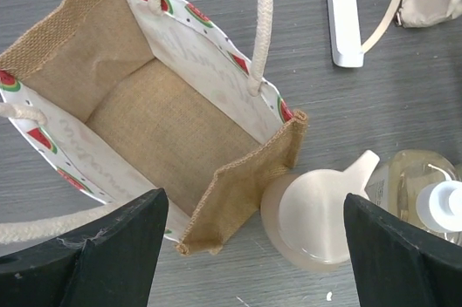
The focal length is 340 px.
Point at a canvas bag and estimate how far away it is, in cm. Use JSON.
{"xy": [126, 87], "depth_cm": 40.5}
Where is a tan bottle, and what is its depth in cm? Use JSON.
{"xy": [419, 187], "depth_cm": 22.6}
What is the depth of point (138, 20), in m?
0.335
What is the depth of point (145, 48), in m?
0.381
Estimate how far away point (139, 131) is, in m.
0.395
